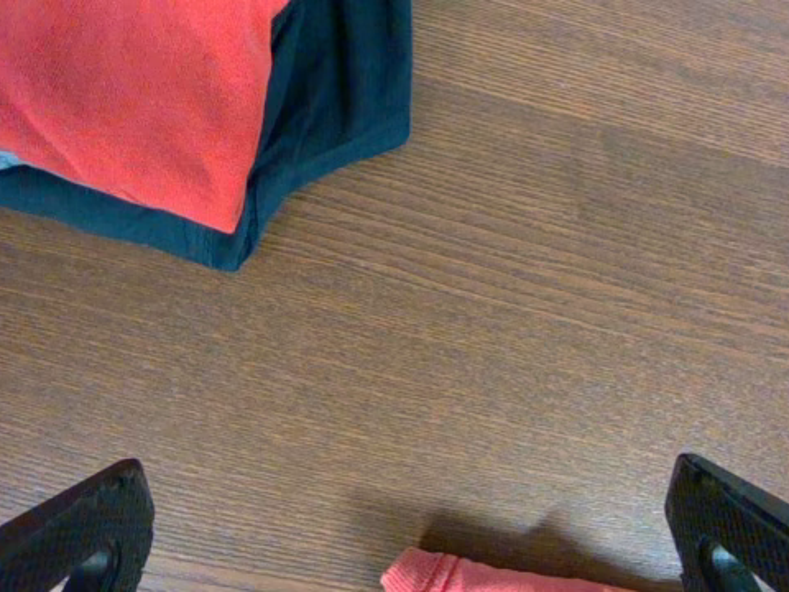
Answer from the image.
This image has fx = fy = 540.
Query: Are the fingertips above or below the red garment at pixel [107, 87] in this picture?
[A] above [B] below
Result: [B] below
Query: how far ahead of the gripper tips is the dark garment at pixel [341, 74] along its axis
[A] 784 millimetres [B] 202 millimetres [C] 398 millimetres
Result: [B] 202 millimetres
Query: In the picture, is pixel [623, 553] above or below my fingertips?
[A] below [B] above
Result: [A] below
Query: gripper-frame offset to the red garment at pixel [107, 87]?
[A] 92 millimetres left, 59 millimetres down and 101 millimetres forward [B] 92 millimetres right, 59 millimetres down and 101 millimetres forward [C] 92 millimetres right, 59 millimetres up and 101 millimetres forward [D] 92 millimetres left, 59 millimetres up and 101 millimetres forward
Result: [D] 92 millimetres left, 59 millimetres up and 101 millimetres forward
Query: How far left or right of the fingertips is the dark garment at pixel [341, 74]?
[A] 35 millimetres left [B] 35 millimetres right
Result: [A] 35 millimetres left
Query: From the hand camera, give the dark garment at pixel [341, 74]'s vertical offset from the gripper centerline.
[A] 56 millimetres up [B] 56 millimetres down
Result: [A] 56 millimetres up
